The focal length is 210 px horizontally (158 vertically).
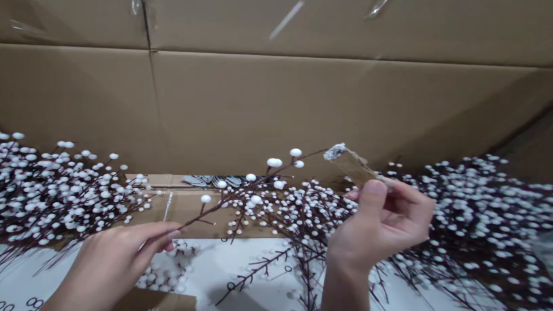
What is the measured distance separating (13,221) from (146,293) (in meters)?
0.323

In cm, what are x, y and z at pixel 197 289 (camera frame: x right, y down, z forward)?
(-13.7, 31.2, 35.9)

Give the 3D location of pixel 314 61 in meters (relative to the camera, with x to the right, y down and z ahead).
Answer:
(0.059, -0.211, 0.385)

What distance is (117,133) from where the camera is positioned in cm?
38.4

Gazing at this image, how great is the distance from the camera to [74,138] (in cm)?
36.6

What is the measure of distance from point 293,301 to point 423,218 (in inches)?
12.70

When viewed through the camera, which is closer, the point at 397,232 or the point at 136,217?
the point at 397,232

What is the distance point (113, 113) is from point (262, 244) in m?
0.479

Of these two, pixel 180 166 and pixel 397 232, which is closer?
pixel 397 232

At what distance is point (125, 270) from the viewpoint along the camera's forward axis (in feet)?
0.543

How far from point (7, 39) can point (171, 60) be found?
25.9cm

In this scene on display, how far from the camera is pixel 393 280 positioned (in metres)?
0.483

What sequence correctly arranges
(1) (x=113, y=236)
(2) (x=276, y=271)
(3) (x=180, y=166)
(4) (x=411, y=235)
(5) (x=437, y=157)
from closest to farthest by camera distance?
(1) (x=113, y=236)
(4) (x=411, y=235)
(2) (x=276, y=271)
(3) (x=180, y=166)
(5) (x=437, y=157)

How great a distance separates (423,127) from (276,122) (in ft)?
1.120

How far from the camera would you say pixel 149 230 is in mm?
192

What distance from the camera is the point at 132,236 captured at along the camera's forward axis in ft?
0.579

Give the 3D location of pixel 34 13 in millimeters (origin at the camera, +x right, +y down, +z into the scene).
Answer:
(-338, -272, 221)

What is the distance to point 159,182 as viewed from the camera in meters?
0.574

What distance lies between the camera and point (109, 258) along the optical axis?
0.160m

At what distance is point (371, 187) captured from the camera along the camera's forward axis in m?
0.243

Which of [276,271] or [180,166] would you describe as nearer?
[276,271]

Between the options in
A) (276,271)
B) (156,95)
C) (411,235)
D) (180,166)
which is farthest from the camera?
(180,166)

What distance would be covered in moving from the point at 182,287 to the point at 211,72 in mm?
502
